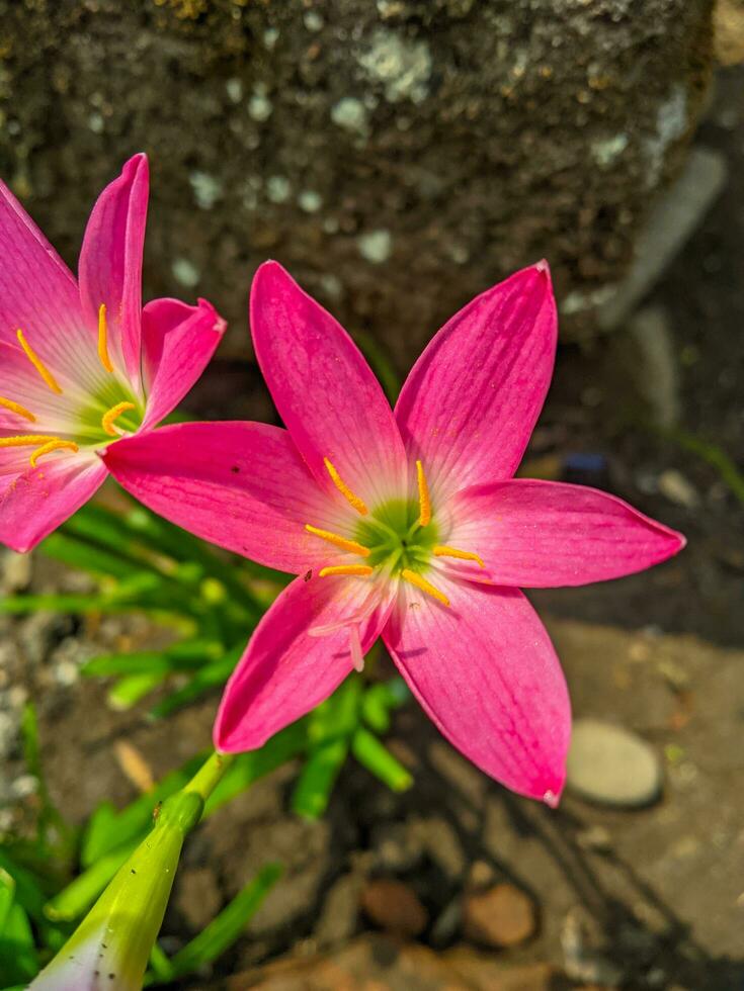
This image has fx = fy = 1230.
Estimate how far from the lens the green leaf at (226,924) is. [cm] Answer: That's 18.1 cm.
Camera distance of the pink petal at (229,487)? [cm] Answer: Looks like 14.7 cm.
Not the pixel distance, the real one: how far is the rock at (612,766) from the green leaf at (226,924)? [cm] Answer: It comes to 8.1 cm.
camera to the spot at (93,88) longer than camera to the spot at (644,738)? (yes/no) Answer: No
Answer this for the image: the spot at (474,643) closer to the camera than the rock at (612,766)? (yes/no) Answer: Yes
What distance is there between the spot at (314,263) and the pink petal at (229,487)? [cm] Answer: I get 8.5 cm.
